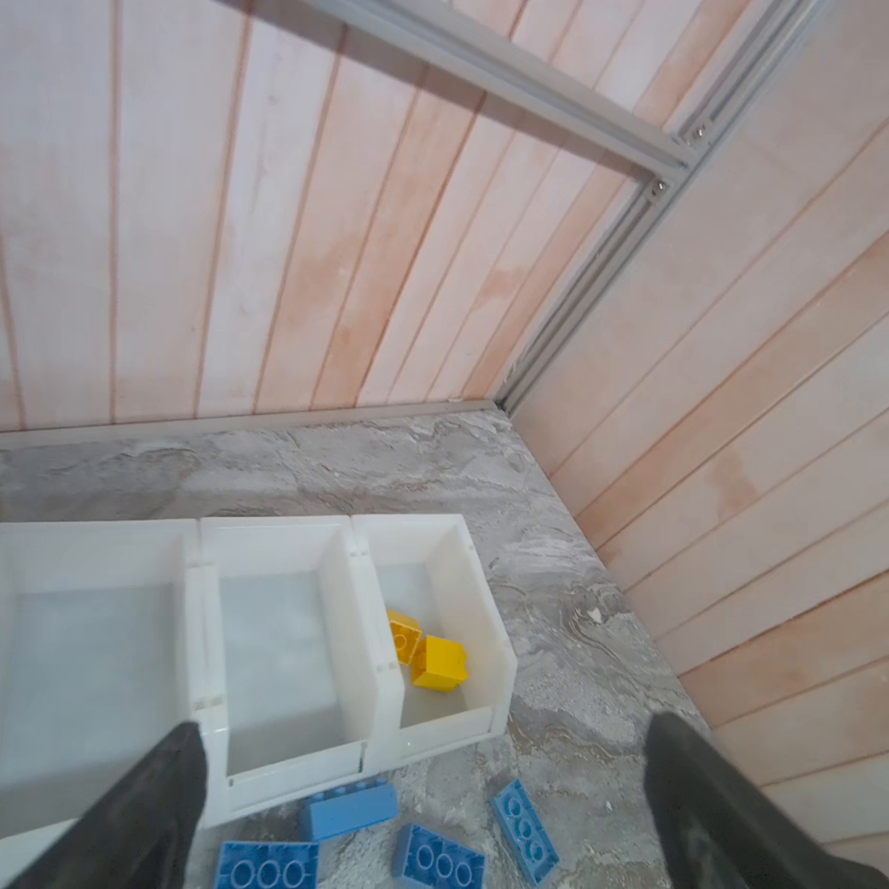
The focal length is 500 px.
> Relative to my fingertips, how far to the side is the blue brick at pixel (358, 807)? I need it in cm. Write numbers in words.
Four centimetres to the left.
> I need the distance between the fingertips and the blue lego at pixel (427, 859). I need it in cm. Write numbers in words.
Thirty-five centimetres.
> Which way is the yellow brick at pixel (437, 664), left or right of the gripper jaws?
Right.
